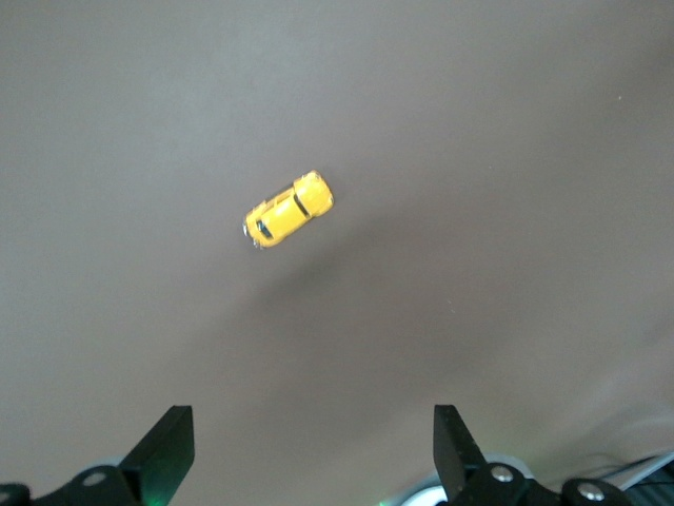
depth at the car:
456 millimeters
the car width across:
46 millimeters
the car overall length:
109 millimeters
